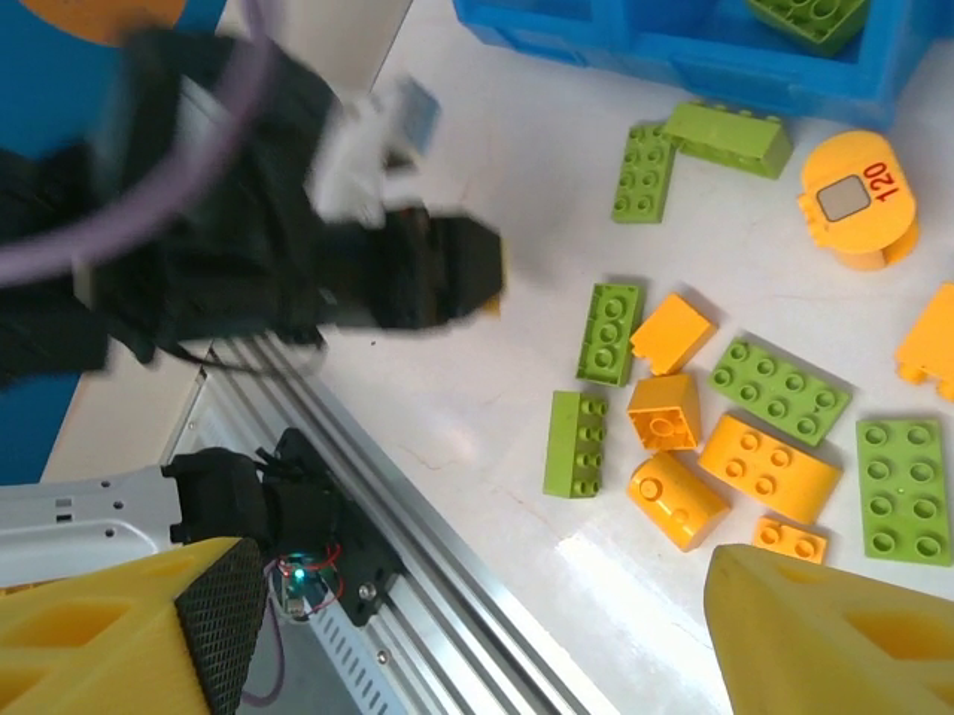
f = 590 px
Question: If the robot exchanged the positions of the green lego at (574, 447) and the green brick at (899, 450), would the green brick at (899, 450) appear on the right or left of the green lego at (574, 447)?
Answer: Left

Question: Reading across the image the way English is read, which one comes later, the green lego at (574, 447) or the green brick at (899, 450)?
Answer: The green brick

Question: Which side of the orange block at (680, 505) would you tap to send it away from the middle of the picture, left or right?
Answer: Left

